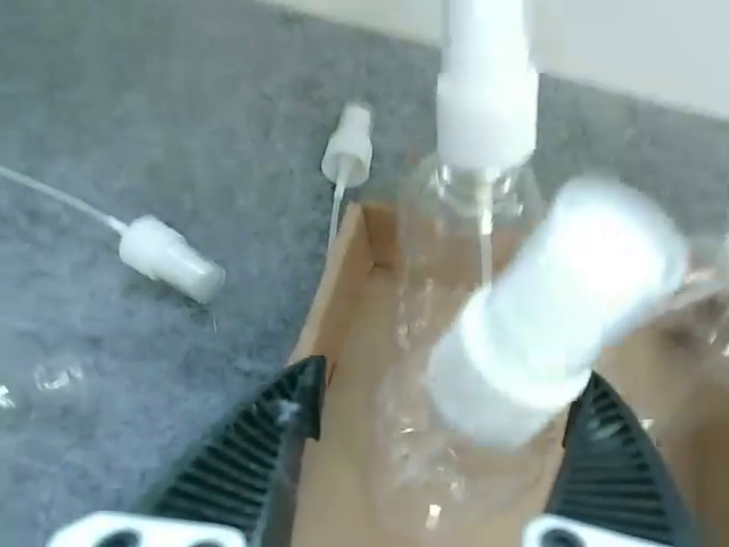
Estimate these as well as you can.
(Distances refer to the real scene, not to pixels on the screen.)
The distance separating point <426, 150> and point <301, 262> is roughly 9.0 centimeters.
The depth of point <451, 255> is 14.9 centimeters.
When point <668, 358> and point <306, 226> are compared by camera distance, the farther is point <306, 226>.
